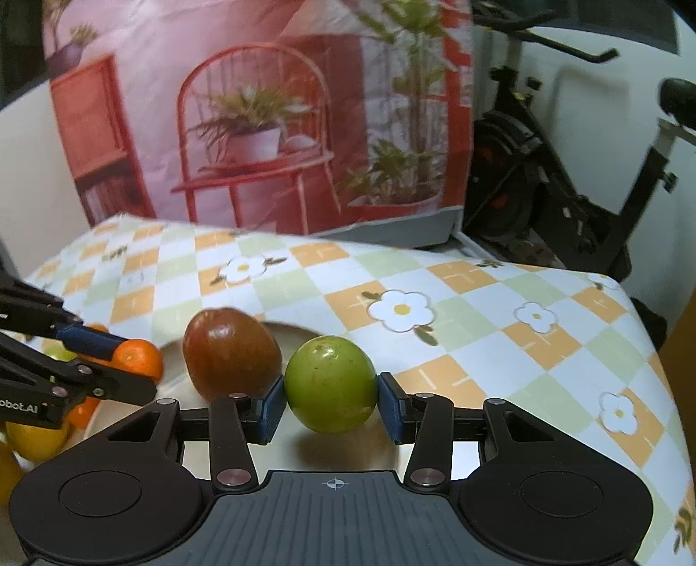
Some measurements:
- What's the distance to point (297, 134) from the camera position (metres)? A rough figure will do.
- Maybe 0.83 metres.
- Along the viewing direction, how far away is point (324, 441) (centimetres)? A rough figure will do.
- Close to 17 centimetres.
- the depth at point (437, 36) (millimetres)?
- Roughly 781 millimetres.
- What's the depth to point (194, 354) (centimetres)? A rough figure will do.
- About 17 centimetres from the camera.
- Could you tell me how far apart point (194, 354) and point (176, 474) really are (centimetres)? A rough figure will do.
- Estimated: 14 centimetres.
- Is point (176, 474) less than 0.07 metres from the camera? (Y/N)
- Y
